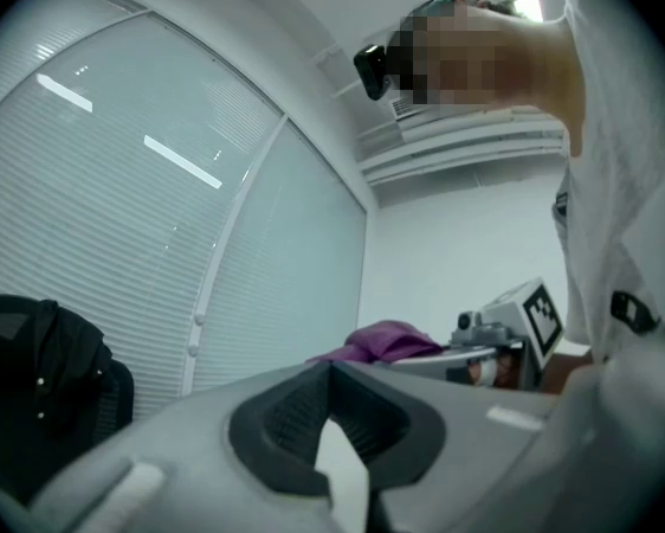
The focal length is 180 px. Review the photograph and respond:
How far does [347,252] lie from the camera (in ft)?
4.562

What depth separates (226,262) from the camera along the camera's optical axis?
64.2 centimetres

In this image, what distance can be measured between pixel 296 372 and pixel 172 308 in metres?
0.626

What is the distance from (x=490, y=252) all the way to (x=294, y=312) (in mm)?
1585

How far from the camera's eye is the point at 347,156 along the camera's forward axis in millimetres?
1575

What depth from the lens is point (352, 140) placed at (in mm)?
1716

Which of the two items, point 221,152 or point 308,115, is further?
point 308,115

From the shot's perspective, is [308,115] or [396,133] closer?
[308,115]

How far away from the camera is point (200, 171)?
0.554 m

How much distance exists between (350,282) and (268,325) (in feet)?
2.569

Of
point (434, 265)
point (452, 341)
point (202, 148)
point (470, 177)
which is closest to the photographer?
point (452, 341)

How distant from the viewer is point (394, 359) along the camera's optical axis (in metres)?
0.128

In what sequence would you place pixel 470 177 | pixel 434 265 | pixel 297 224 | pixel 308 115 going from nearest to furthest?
1. pixel 297 224
2. pixel 308 115
3. pixel 434 265
4. pixel 470 177

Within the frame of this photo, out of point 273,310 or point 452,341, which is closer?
point 452,341

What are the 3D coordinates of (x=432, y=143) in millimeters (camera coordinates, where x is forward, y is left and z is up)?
(1353, -922, 1127)

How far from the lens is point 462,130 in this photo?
1.193m

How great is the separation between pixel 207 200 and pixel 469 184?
231.8 cm

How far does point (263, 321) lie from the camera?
29.34 inches

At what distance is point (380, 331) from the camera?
150mm

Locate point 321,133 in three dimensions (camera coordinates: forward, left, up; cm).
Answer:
(126.1, 8.2, 108.0)

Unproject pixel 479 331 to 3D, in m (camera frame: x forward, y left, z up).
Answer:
(0.149, -0.153, -0.065)

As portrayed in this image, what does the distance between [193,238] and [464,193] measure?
88.96 inches

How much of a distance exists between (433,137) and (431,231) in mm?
878
